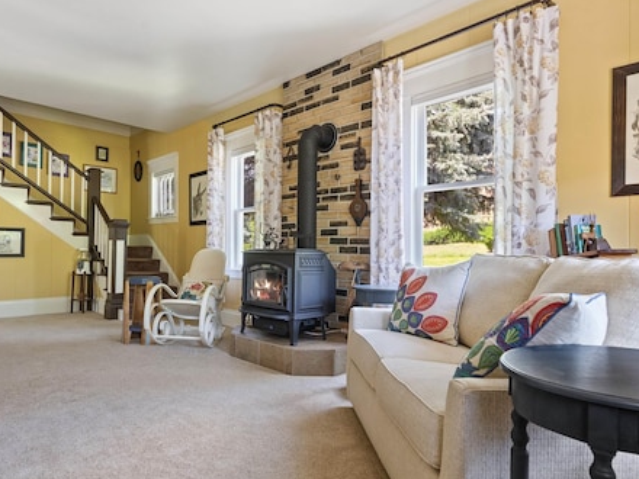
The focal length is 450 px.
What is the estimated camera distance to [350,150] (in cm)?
414

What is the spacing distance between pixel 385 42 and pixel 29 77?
3.76 meters

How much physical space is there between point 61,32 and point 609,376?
4374mm

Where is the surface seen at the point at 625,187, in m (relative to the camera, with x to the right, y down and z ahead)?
(1.68, -0.28, 2.62)

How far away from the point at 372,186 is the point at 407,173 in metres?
0.30

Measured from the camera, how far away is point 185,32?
373 cm

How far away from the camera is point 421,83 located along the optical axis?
11.8 feet

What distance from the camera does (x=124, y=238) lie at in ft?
18.6

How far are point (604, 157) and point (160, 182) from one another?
608 centimetres

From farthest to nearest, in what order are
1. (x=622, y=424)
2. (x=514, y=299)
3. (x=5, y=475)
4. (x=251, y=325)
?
1. (x=251, y=325)
2. (x=514, y=299)
3. (x=5, y=475)
4. (x=622, y=424)

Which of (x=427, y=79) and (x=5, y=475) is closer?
(x=5, y=475)

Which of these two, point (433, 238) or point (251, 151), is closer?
point (433, 238)

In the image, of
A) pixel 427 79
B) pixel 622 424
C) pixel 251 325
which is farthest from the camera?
pixel 251 325

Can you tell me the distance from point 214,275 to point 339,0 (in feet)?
9.50

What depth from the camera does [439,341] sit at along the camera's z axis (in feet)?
7.85

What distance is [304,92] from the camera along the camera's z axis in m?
4.64

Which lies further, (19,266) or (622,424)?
(19,266)

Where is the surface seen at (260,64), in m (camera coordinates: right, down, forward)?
(-0.60, -1.75, 4.48)

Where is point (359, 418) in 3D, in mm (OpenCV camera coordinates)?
(210, 973, 2419)

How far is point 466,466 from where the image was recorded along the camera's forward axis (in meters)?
1.17

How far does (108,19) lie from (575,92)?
3383mm

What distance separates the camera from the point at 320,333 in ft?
12.8

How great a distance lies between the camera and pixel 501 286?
7.53 feet
